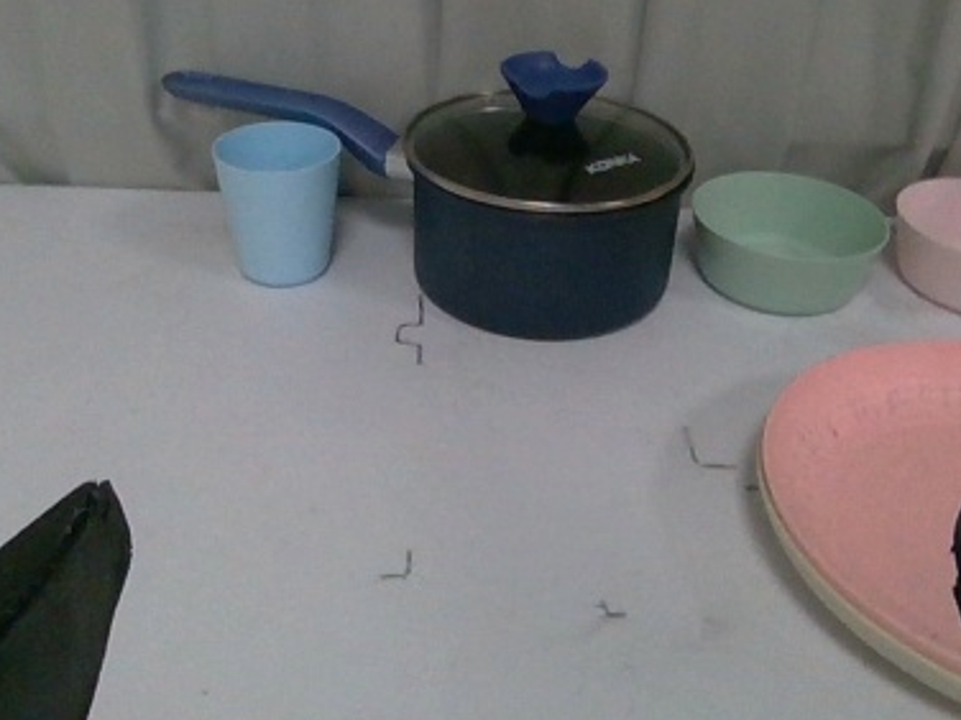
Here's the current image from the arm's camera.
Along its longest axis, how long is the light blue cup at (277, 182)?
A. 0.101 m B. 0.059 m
A
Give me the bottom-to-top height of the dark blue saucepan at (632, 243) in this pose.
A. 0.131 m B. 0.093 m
A
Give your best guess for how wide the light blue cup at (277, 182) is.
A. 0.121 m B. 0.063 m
B
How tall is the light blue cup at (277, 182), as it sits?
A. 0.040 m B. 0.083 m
B
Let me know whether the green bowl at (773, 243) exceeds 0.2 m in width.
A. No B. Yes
A
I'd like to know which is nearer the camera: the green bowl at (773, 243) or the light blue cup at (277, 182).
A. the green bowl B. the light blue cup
B
